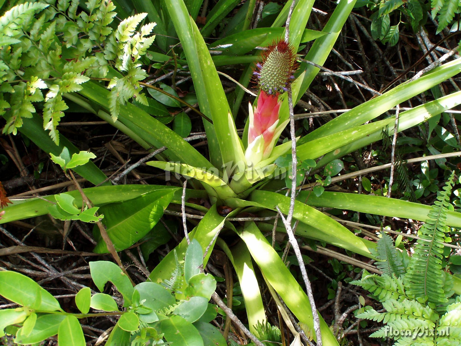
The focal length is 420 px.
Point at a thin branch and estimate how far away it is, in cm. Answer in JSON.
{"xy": [393, 150], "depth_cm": 86.6}
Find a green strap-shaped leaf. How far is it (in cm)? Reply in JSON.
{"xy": [147, 127], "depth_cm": 78.4}
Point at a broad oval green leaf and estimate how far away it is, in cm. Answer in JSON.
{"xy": [133, 219], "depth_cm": 76.0}
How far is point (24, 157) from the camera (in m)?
0.95
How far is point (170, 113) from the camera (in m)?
0.94
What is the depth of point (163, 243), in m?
0.87
